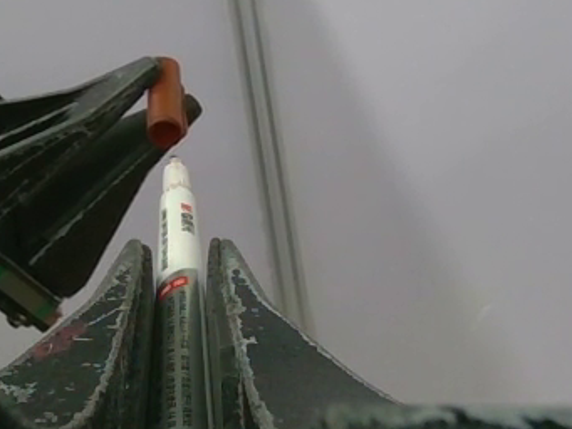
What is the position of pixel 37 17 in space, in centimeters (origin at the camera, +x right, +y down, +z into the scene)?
(-26.3, -20.9, 73.2)

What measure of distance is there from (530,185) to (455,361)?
0.227 meters

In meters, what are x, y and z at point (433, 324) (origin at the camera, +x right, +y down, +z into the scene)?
(0.165, 0.124, 0.866)

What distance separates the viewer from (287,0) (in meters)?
0.911

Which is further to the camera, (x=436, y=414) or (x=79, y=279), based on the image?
(x=79, y=279)

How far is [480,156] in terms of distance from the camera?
0.785 meters

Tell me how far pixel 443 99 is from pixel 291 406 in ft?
2.484

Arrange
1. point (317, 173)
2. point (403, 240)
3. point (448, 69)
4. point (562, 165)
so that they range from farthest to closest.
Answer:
1. point (317, 173)
2. point (403, 240)
3. point (448, 69)
4. point (562, 165)

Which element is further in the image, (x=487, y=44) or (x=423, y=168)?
(x=423, y=168)

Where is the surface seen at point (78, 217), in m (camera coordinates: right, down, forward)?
(-0.072, 0.001, 0.244)

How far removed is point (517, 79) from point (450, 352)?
31.7 cm

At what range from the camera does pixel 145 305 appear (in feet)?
0.370

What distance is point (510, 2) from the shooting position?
28.70 inches

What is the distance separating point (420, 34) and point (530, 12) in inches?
4.87

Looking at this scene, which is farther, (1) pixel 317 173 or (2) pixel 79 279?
(1) pixel 317 173

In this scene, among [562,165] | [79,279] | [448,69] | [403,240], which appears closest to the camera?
[79,279]

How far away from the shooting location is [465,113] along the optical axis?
0.786 meters

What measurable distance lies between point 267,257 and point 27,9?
1.445 ft

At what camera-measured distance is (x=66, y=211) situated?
24.5 cm

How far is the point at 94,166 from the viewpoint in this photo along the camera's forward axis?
242 millimetres

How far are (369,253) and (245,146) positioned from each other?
209 mm

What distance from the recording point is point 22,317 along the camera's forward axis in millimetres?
251

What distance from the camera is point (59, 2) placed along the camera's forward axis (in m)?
0.751
